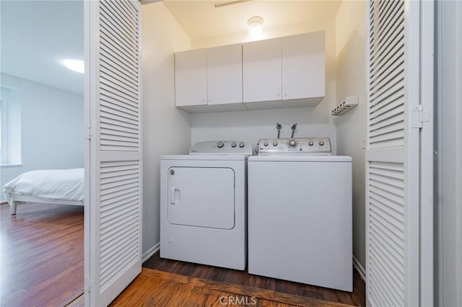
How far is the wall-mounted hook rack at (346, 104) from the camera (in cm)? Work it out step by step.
Edges: (331, 114), (358, 97)
Real size ≈ 28.4 cm
Size in pixels = √((358 − 331)² + (114 − 97)²) = 32 px
Focal length ≈ 190 px
Distance from the camera = focal length × real size / size in pixels = 190 × 28.4 / 32 = 168.6 cm
